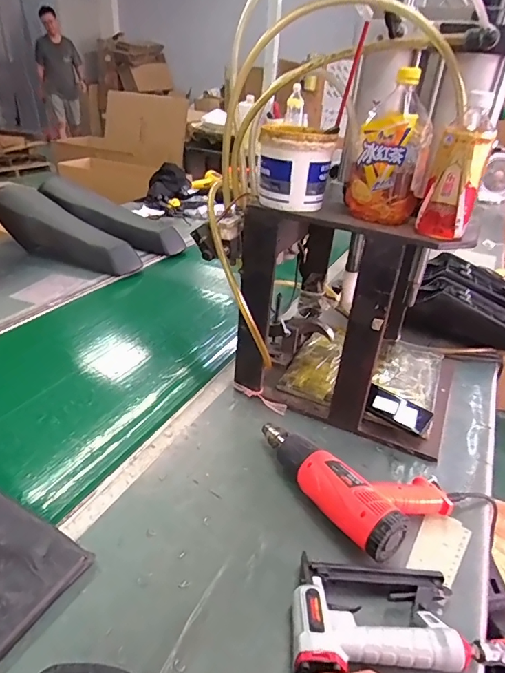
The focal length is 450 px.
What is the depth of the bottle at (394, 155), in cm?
67.7
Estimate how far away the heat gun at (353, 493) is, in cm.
71.2
